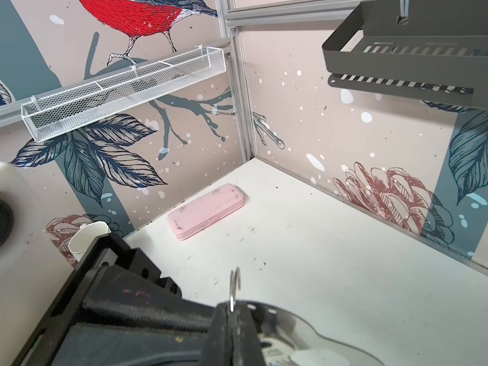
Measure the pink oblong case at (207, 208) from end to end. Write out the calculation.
Physical size ≈ 20.4 cm
Edge pixels: (172, 228), (240, 191)
Size in the image = √((240 - 172)² + (228 - 191)²) = 77 px
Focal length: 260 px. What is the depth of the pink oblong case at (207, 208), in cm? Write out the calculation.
Depth = focal length × physical size / size in the image = 260 × 20.4 / 77 = 68.9 cm
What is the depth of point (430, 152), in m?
0.486
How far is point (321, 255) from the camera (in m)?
0.541
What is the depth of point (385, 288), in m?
0.464
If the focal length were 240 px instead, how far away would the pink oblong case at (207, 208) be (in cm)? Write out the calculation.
Depth = focal length × physical size / size in the image = 240 × 20.4 / 77 = 63.6 cm
